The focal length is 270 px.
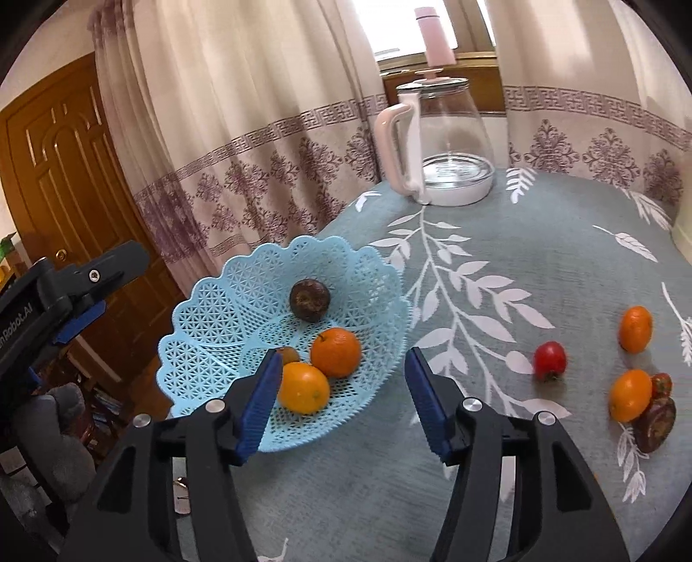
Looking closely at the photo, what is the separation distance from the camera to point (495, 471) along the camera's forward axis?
0.046m

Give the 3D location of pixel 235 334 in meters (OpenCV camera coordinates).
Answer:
(-0.111, 0.051, 0.255)

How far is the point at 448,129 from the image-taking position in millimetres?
327

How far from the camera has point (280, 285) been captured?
0.285m

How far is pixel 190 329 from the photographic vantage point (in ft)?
0.745

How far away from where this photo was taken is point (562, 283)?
200mm

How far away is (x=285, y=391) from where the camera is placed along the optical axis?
171mm

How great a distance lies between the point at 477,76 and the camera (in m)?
0.371

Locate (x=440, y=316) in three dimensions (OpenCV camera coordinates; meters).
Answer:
(0.087, 0.028, 0.226)

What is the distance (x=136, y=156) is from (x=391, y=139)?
1324 mm

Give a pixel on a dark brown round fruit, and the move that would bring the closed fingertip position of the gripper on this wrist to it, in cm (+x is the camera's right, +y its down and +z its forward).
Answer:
[309,299], offset (-3.3, -2.3, 11.9)

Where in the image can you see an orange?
(635, 329)

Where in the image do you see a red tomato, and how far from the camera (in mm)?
(549, 360), 140 mm

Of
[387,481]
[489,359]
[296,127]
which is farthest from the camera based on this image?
[296,127]

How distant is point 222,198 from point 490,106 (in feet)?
3.501

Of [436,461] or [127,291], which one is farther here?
[127,291]

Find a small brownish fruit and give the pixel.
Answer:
(286,356)

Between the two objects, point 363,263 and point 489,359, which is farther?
point 363,263

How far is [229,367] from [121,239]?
1.598 meters

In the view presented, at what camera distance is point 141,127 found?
857 mm

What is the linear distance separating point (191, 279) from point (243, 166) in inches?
36.81
